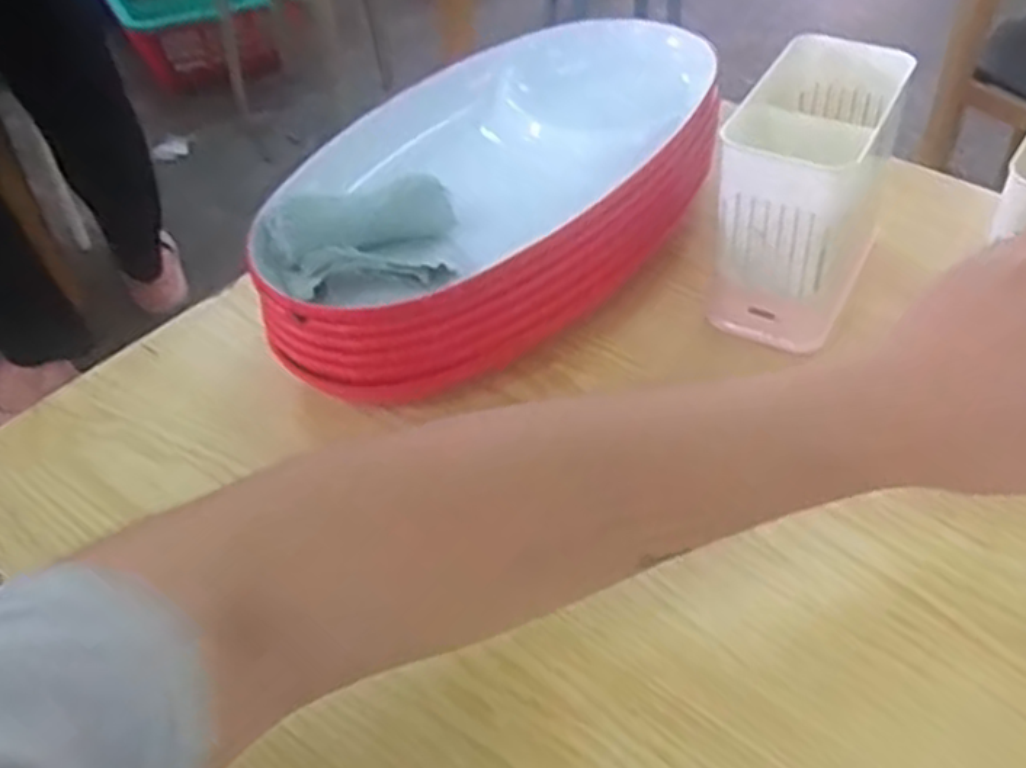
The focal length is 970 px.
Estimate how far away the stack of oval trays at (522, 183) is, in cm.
58.4
